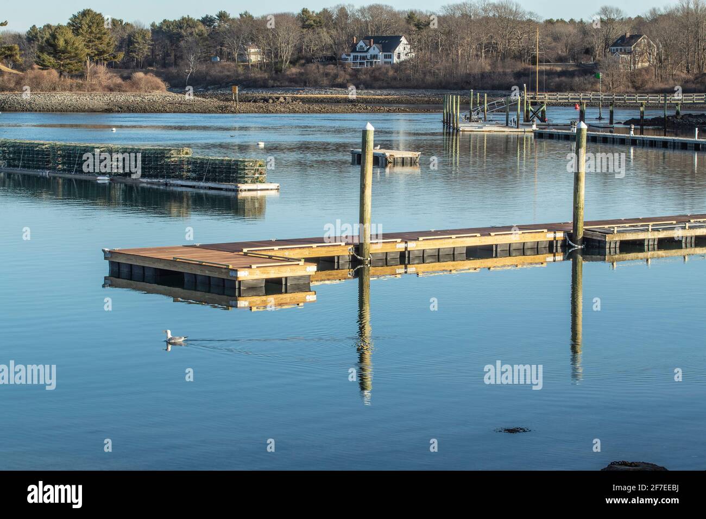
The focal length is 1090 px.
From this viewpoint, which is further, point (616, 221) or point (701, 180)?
point (701, 180)

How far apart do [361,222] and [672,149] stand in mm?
51006

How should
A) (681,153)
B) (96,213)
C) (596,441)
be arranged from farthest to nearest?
(681,153) → (96,213) → (596,441)

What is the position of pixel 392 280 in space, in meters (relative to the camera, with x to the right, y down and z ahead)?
(1.02, 0.54, 27.92)

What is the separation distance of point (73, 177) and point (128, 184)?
4514mm

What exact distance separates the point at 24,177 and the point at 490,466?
46264 millimetres

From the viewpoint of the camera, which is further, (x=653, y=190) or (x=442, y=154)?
(x=442, y=154)

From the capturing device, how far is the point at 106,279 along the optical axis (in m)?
26.9

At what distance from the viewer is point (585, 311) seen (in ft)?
81.0

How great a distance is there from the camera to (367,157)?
2848 cm

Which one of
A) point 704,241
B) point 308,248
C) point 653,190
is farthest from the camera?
point 653,190

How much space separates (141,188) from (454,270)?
2438 centimetres

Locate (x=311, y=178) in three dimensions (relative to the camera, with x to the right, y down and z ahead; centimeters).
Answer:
(-210, -408, 5503)

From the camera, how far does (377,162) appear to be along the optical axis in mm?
63469

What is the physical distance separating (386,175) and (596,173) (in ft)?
36.6

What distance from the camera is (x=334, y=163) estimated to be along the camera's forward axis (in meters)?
65.1

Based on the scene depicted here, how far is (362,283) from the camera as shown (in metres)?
27.3

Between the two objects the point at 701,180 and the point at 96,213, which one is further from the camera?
the point at 701,180

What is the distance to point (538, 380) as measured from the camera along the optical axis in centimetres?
1864

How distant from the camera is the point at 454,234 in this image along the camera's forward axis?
30.8 metres

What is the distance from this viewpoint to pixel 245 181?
4747 centimetres

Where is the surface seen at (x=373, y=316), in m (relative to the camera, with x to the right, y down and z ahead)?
(0.45, 1.25, 23.81)
